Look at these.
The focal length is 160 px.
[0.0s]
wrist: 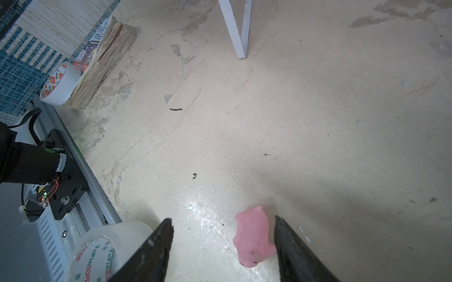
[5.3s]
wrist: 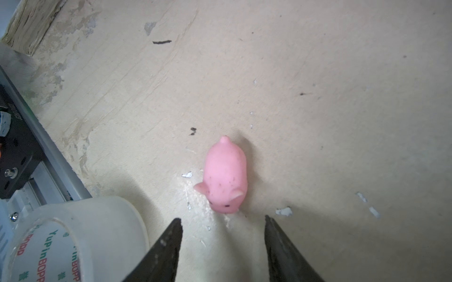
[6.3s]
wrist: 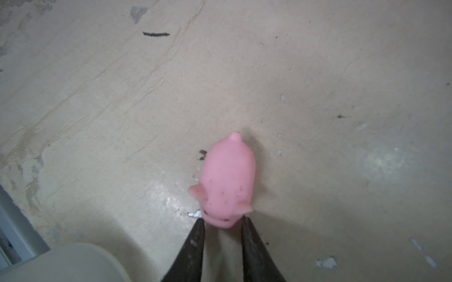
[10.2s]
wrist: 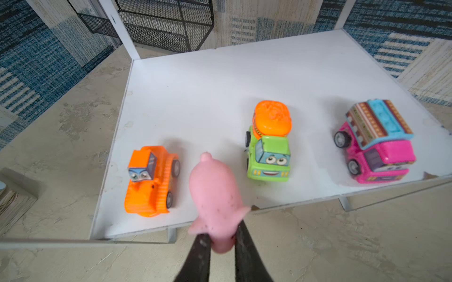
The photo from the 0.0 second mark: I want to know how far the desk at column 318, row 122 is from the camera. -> 173 millimeters
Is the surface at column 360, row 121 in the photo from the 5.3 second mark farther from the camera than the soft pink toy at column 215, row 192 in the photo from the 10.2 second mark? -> yes
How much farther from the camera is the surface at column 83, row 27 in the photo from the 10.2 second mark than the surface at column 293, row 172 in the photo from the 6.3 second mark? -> 400 millimeters
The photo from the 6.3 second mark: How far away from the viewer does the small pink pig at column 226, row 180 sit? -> 85 millimeters
